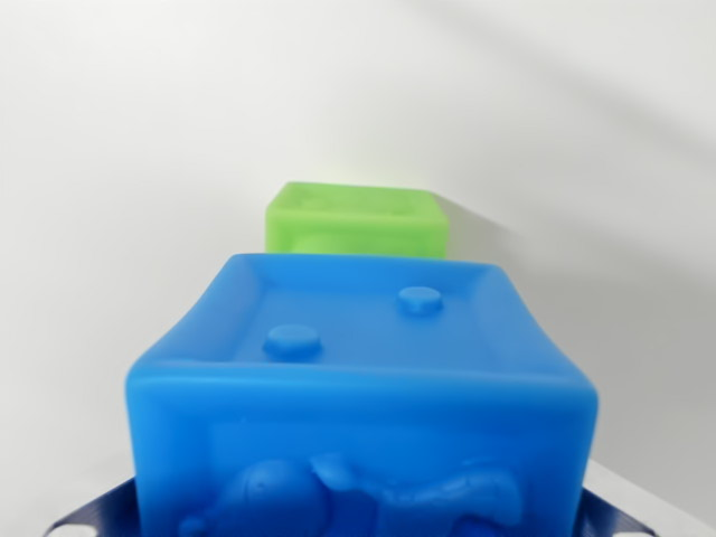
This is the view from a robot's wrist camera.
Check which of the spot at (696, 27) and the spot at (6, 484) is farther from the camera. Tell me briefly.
The spot at (6, 484).
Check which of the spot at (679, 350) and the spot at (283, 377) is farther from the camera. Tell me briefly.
The spot at (679, 350).
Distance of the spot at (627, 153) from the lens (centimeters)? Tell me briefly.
Around 20.8cm.
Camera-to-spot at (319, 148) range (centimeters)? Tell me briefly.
Somewhere near 20.7cm.
